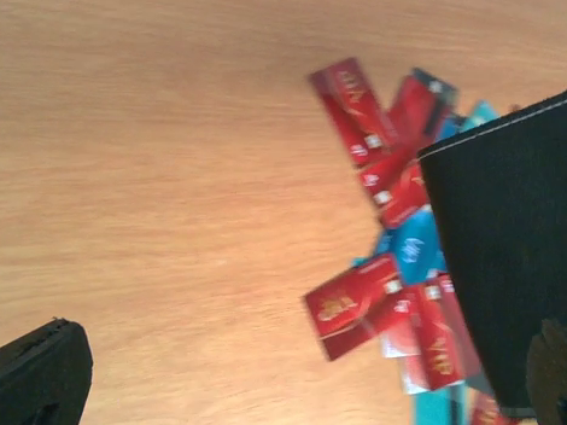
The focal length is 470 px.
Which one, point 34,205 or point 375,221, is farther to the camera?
point 375,221

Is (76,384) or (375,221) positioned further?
(375,221)

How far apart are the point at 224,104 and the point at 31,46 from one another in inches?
5.22

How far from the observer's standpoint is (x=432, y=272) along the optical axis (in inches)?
15.66

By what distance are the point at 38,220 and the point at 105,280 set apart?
5.5cm

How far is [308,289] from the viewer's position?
0.359 m

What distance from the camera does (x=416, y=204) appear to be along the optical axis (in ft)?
1.323

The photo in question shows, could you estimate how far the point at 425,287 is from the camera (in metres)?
0.392

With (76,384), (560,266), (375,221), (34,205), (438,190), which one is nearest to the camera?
(76,384)

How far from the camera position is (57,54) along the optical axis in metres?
0.315

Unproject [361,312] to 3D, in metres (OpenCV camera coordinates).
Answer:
(0.061, 0.077, 0.370)

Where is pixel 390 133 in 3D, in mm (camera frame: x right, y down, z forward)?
(94, -70, 409)

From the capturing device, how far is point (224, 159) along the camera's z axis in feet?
1.147

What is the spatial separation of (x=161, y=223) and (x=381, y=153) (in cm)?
19.3

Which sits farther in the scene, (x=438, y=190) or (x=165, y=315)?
(x=165, y=315)

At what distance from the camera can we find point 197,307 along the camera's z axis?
32.6 cm

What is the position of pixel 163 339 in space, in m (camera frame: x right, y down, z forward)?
(-0.077, 0.082, 0.314)

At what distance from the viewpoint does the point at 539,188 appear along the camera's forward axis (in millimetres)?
165

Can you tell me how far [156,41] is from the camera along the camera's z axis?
13.50 inches

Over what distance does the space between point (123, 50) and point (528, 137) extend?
0.277 m

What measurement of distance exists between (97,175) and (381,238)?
0.221 m

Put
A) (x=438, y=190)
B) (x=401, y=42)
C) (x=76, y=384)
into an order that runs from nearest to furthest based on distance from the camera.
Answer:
(x=76, y=384), (x=438, y=190), (x=401, y=42)

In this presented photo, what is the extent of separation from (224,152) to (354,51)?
0.158 meters
